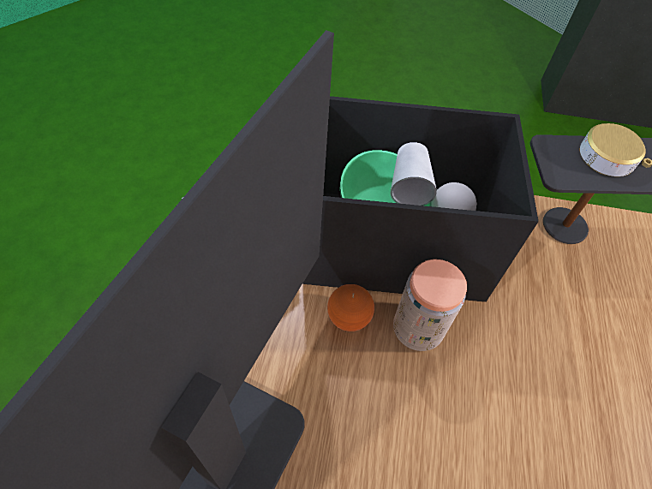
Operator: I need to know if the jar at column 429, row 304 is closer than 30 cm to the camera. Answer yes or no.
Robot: no
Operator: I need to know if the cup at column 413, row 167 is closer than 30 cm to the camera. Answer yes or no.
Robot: no
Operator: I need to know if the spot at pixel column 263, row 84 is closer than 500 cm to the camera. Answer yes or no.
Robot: yes
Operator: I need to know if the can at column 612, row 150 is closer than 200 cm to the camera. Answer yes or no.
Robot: yes
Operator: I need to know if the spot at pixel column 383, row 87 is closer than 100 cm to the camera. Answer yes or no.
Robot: no
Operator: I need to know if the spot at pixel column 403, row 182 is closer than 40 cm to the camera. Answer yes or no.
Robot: no
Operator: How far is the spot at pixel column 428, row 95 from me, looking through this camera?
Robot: ~252.9 cm
